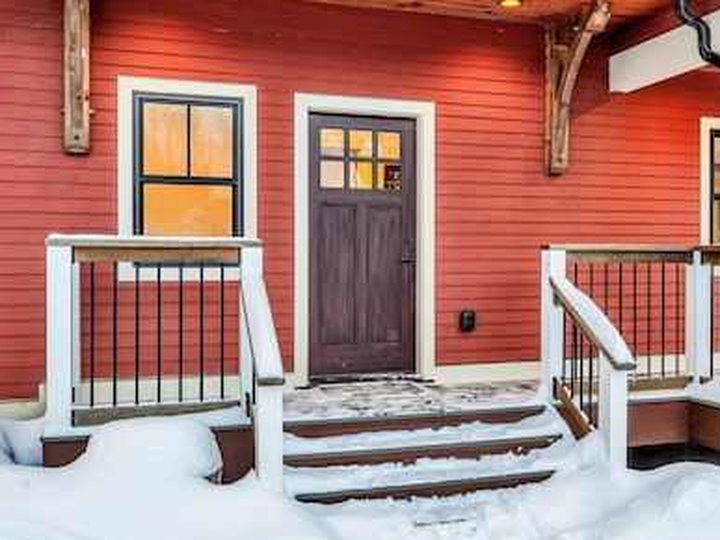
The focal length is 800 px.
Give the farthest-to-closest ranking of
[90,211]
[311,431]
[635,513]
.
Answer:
[90,211], [311,431], [635,513]

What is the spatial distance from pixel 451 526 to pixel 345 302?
234 centimetres

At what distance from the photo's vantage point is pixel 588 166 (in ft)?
21.4

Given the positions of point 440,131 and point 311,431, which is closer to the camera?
point 311,431

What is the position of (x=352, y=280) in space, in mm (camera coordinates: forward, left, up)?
(6112, 51, -77)

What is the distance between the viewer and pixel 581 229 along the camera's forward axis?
21.4 feet

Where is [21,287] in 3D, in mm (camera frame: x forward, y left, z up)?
(5518, 2232, -113)

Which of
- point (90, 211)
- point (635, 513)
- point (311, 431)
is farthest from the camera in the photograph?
point (90, 211)

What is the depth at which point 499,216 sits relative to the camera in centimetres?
634

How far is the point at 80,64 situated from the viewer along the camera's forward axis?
533cm

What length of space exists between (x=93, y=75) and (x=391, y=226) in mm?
2352

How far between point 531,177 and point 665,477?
2829 mm

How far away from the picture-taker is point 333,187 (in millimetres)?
6059

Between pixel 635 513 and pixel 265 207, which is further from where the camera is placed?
pixel 265 207

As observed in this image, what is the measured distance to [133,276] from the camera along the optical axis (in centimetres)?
568

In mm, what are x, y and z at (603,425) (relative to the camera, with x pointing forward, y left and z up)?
(4565, -1420, -906)

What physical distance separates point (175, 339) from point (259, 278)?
4.70 ft

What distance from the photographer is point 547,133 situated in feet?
20.8

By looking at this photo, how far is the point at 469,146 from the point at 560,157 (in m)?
0.76

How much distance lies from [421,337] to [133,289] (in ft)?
7.01

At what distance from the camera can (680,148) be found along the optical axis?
671cm

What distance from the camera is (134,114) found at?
18.5 feet
